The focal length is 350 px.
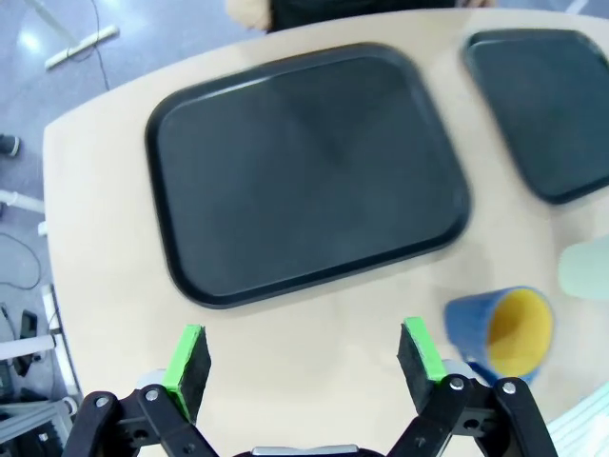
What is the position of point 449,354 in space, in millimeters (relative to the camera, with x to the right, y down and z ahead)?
(161, 133, 343)

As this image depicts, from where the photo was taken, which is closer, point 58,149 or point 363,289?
point 363,289

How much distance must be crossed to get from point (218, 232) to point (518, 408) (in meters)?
0.329

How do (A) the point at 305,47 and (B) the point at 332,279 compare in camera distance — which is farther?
(A) the point at 305,47

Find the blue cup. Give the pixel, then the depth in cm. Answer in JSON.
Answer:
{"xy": [504, 328], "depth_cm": 30.5}

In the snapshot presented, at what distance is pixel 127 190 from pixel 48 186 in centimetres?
14.1

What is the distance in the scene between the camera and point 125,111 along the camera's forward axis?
392 mm

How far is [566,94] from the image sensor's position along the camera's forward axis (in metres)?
0.382

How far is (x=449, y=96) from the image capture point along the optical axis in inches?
15.20

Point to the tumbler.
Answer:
(586, 270)

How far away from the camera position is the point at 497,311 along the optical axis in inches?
12.51

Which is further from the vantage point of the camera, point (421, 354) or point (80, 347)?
point (80, 347)

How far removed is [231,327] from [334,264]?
128 mm

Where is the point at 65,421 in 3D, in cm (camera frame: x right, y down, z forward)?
(-98.9, 77.3, 102.7)

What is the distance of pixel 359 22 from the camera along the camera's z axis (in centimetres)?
40.6

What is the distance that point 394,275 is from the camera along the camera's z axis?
0.356 metres

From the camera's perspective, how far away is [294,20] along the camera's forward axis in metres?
0.475

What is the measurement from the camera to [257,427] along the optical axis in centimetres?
33.7

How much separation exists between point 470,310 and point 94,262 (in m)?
0.412
